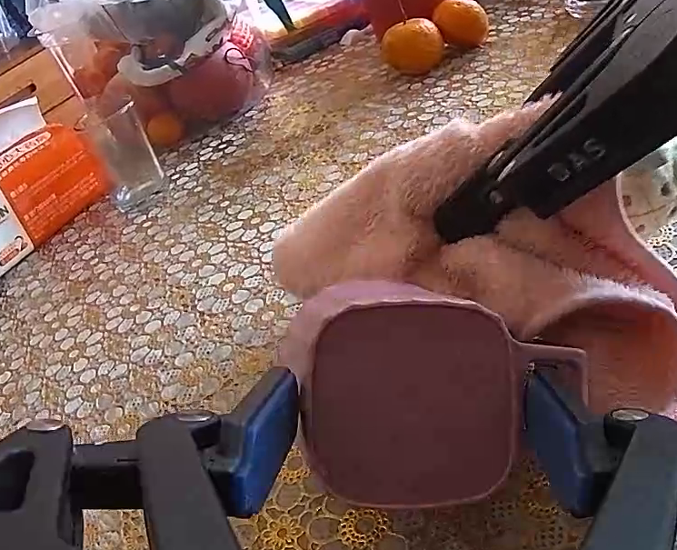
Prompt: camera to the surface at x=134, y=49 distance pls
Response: It's roughly 22.8 inches from the lens.

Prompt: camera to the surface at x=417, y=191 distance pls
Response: It's roughly 9.8 inches from the lens.

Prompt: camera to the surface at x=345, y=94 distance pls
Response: It's roughly 22.3 inches from the lens.

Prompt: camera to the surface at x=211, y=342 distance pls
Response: It's roughly 14.2 inches from the lens.

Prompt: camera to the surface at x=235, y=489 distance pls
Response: It's roughly 4.0 inches from the lens.

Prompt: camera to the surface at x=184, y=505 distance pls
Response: It's roughly 3.2 inches from the lens.

